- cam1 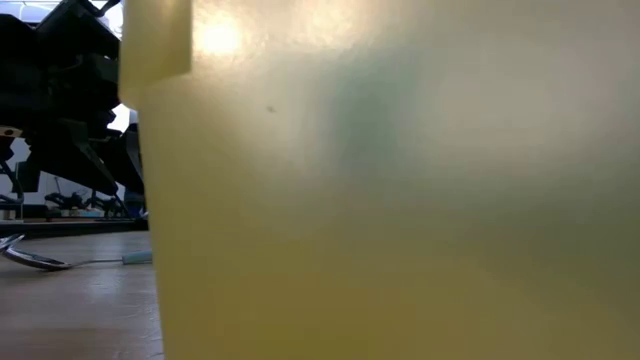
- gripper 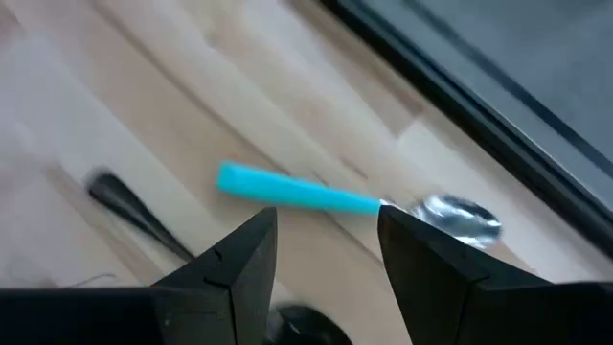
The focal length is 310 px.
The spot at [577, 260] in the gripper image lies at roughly 234 millimeters from the camera.
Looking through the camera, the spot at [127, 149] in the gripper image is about 206 millimeters away.
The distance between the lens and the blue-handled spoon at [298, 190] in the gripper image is 202 millimeters.
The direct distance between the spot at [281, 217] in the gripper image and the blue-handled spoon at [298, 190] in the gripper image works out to 22 millimeters.
